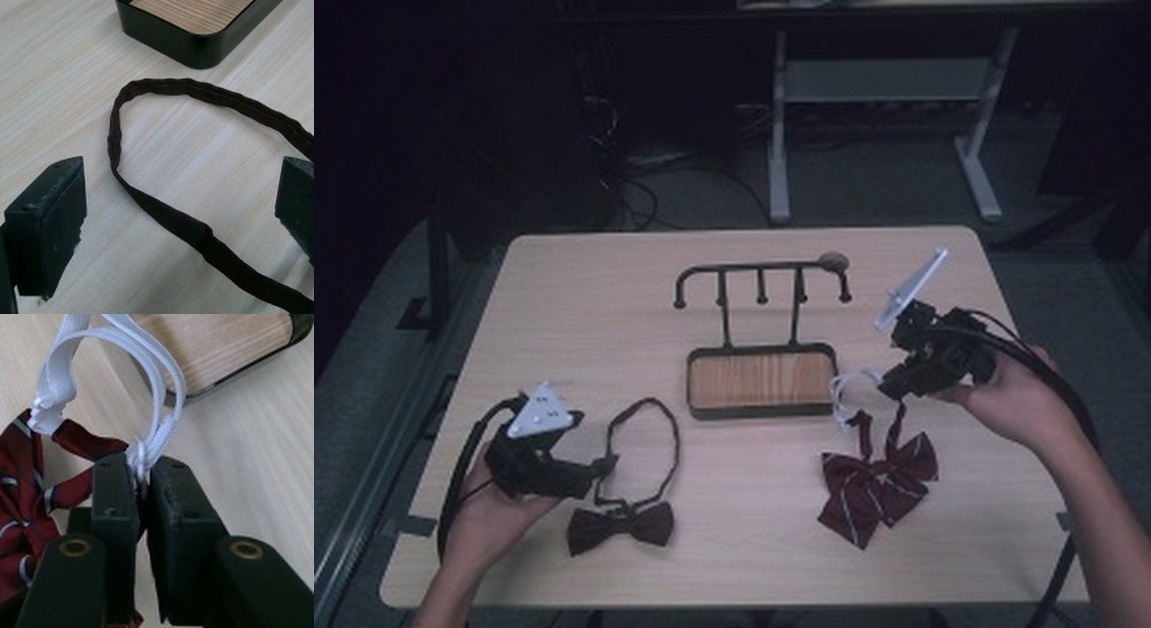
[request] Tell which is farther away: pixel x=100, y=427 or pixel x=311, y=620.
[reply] Pixel x=100, y=427
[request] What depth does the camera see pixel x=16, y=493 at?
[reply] 219 mm
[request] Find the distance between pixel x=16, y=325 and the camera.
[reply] 233 mm
